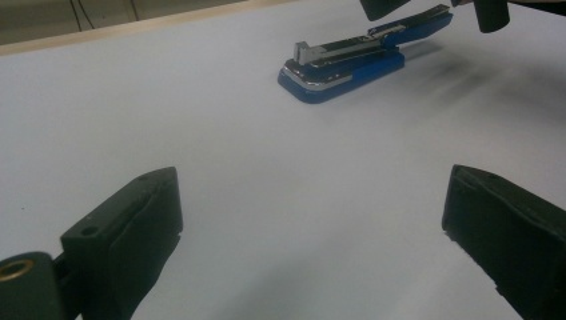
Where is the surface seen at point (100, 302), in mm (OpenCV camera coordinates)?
(-39, 30, 61)

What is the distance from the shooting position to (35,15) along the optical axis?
1049mm

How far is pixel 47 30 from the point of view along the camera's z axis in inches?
42.87

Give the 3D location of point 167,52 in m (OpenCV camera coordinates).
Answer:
(-0.125, -0.117, 0.312)

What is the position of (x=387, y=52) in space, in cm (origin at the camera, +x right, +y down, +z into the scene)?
(10.6, -10.9, 29.2)

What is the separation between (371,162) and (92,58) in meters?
0.297

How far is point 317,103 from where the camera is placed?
0.825 ft

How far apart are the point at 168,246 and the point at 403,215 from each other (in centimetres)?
14.0

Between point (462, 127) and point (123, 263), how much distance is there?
10.03 inches

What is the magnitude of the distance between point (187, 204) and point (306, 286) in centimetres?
8.4

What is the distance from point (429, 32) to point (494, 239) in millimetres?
311

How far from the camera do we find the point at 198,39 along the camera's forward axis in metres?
0.337

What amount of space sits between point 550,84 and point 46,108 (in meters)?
0.468

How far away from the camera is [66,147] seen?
20.6 cm

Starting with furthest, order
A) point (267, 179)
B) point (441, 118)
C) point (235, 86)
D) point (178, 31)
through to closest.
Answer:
point (178, 31)
point (235, 86)
point (441, 118)
point (267, 179)

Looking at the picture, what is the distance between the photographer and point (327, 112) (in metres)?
0.243

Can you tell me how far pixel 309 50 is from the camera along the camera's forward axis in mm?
240

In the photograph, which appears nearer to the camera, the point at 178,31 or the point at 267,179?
the point at 267,179

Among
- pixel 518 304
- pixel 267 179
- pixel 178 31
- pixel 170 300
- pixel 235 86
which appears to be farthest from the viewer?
pixel 178 31

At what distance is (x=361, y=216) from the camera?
172mm

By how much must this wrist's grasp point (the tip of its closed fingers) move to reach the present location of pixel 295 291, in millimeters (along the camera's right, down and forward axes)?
(-4, 57, 27)

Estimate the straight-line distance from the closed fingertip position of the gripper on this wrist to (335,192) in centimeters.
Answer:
7.6

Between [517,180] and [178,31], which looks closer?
[517,180]

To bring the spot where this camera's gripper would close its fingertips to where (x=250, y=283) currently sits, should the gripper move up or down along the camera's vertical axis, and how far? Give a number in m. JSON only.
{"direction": "down", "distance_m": 0.054}

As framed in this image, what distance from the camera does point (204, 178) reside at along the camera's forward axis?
19.0 cm

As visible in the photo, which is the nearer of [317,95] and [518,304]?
[518,304]

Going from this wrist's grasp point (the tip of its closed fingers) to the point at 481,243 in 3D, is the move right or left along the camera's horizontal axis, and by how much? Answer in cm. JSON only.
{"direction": "right", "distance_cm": 4.4}
